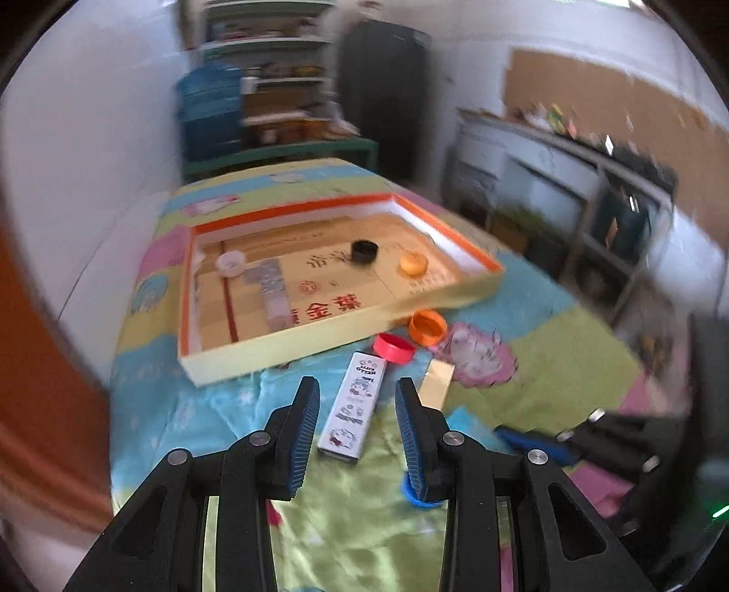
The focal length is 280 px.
The distance from the camera to the white case seen at (353, 405) is 169 mm.
Of the spot at pixel (444, 191) and the spot at pixel (257, 162), the camera is closer to the spot at pixel (257, 162).
When the spot at pixel (141, 179) and the spot at pixel (349, 409) are compared by camera distance, the farther is the spot at pixel (141, 179).
